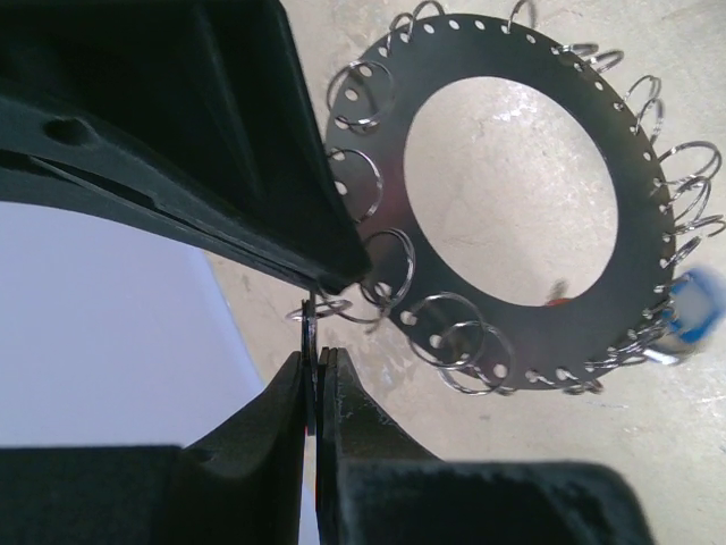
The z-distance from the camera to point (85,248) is 0.621 metres.
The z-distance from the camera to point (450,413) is 0.428 metres.
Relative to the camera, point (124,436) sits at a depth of 0.569 metres.
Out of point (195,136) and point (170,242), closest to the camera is point (195,136).
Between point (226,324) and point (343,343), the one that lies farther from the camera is point (226,324).
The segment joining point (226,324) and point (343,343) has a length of 0.259 metres.
